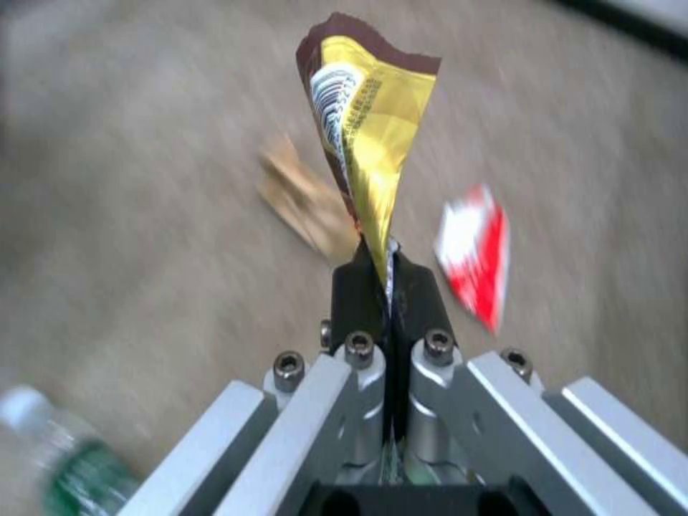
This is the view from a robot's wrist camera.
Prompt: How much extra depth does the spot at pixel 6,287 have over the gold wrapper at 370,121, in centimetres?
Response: 33.6

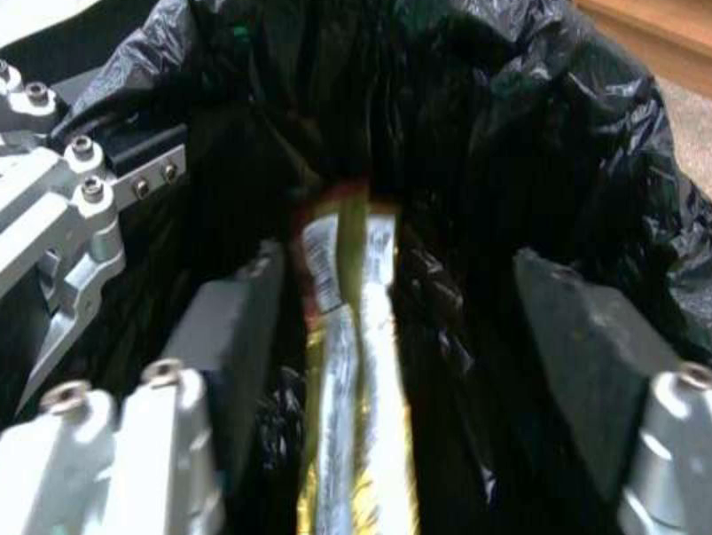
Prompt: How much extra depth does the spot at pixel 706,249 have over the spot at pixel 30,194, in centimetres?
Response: 3.1

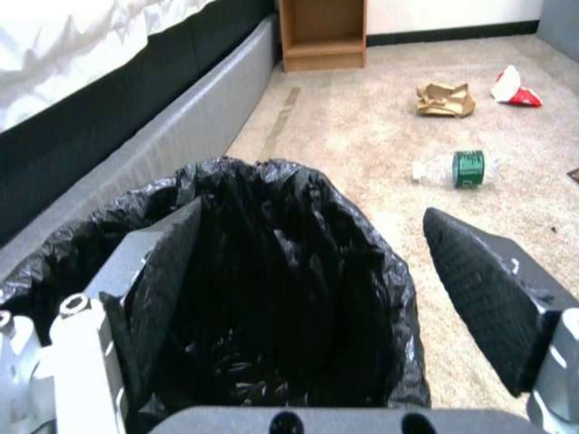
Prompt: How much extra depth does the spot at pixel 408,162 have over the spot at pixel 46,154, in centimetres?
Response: 38.9

